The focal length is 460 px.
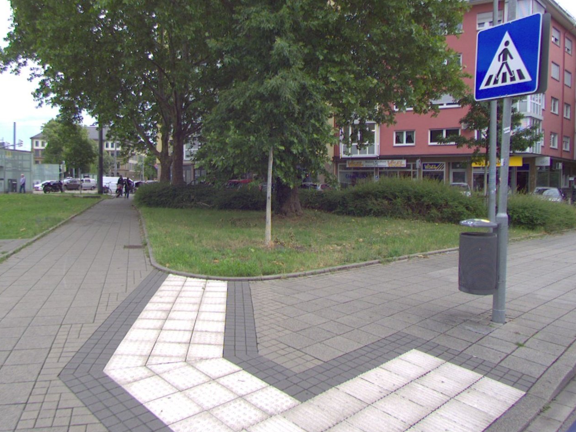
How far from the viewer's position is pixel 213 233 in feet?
37.8

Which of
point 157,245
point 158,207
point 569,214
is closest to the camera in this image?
point 157,245

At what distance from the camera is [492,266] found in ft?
28.6

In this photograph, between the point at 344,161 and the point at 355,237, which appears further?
the point at 344,161

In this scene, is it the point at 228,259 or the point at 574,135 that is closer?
the point at 228,259

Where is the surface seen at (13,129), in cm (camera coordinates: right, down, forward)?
(-3731, -1118, 5757)

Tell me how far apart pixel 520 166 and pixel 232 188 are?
26.6 metres

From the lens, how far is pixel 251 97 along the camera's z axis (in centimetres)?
883

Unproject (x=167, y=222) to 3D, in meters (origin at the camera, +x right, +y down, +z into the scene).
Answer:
(-3.89, 0.23, 14.41)

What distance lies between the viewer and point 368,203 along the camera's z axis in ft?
61.1

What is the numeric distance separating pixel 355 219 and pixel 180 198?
955 centimetres

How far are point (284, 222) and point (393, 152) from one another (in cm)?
2649

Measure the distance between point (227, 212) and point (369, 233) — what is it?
25.6ft

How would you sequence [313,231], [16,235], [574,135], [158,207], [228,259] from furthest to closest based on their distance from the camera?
[574,135]
[158,207]
[313,231]
[16,235]
[228,259]

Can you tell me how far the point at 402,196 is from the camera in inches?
714

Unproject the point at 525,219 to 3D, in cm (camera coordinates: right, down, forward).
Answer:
(787, 8, 1653)

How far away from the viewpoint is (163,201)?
2271 cm

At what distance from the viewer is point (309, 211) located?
1783 centimetres

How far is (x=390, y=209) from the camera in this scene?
18.0 metres

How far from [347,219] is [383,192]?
259 centimetres

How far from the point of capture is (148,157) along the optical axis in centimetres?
3749

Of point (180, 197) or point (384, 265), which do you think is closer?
point (384, 265)

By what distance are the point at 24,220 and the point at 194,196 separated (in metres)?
9.86
